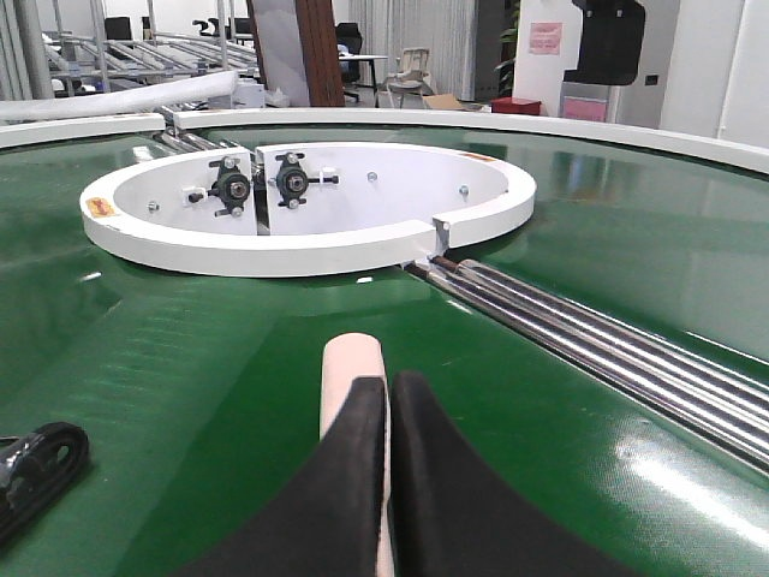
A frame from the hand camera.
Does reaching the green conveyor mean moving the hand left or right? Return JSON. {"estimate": "left"}
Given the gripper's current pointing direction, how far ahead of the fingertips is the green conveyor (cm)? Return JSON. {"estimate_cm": 29.8}
